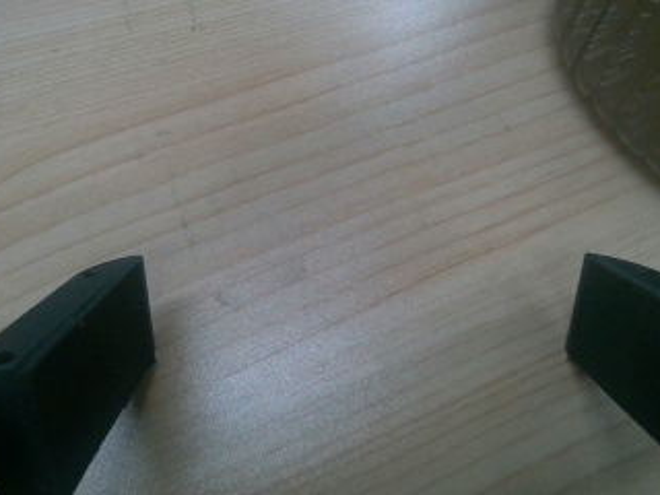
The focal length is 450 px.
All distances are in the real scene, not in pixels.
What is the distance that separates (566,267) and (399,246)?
0.140ft

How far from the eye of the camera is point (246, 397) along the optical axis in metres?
0.100

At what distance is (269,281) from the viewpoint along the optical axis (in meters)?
0.111

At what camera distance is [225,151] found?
0.126 metres

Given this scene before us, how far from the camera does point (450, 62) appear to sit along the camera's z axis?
14.3cm

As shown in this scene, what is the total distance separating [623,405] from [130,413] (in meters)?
0.098

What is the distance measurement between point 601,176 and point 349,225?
7.3 cm

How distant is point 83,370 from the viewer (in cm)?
6.5

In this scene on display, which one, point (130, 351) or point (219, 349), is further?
point (219, 349)

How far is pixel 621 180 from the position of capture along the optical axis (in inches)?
5.04

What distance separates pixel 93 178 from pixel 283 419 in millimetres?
82

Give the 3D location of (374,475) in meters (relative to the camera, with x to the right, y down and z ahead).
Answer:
(0.009, 0.048, 0.094)

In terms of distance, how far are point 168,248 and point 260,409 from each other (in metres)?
0.047

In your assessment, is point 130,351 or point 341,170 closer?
point 130,351

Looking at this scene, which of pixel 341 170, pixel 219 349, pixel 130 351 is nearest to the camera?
pixel 130 351

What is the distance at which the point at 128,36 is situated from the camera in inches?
5.60

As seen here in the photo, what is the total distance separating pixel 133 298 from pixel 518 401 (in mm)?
85

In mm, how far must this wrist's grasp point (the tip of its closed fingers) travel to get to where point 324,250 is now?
9

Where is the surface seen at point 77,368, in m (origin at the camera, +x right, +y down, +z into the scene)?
(-0.037, 0.018, 0.063)

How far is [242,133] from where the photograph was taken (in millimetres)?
128

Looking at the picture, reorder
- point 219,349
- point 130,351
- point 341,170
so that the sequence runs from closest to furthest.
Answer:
point 130,351 → point 219,349 → point 341,170

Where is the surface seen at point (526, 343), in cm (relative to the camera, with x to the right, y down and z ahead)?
(4.6, 2.3, 10.8)

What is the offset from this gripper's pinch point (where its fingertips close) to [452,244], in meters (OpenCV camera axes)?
(0.027, -0.008, 0.004)

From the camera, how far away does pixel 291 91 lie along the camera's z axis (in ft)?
0.443

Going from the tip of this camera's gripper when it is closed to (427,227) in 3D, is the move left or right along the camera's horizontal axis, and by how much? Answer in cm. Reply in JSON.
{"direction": "right", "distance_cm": 2.1}

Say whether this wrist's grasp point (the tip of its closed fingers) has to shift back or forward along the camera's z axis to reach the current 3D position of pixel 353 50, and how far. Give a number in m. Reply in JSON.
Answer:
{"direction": "forward", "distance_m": 0.029}

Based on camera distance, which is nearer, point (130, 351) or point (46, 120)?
point (130, 351)
